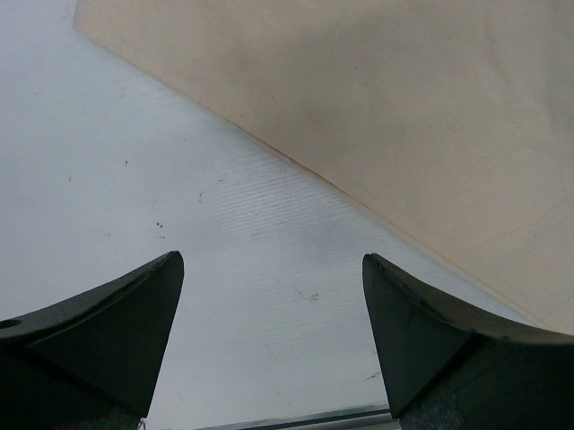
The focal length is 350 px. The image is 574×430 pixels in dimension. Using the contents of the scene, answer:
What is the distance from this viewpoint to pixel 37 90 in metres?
0.227

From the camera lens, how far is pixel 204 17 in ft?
0.676

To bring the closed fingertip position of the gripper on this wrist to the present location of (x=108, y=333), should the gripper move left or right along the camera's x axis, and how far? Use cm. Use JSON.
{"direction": "left", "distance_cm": 3.9}

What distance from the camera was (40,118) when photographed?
0.768ft

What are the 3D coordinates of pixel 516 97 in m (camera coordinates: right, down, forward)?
(0.144, -0.076, 0.217)

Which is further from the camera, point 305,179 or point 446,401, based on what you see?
point 305,179

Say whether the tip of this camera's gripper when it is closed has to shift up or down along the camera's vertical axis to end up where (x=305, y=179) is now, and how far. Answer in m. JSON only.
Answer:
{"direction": "up", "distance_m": 0.044}

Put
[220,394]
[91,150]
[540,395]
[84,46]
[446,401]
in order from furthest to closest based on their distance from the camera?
[220,394] → [91,150] → [84,46] → [446,401] → [540,395]

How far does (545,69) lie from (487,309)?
17.9cm

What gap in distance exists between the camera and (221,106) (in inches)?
8.92

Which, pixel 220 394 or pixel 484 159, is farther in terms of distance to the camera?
pixel 220 394

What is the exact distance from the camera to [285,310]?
0.292 m

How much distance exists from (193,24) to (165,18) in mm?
17

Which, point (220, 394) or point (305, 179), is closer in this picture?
point (305, 179)

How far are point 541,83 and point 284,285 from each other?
8.61 inches

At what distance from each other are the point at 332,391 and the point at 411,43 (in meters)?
0.295

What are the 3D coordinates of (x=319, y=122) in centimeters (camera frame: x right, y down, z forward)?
(2.2, -6.3, 22.8)

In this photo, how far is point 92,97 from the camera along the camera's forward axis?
0.227 m

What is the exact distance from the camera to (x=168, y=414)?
1.160 ft

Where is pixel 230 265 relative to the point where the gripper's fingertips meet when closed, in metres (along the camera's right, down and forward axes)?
(-0.037, 0.019, 0.127)

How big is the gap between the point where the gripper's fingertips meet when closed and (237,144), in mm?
113

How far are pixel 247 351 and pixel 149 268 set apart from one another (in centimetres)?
21.8

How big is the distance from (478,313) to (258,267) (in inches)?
8.03

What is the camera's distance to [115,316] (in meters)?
0.091

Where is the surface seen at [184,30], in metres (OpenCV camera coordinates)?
(-0.060, -0.113, 0.209)

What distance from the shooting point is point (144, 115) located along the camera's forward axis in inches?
9.09

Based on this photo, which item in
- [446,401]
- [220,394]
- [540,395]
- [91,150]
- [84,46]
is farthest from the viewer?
[220,394]
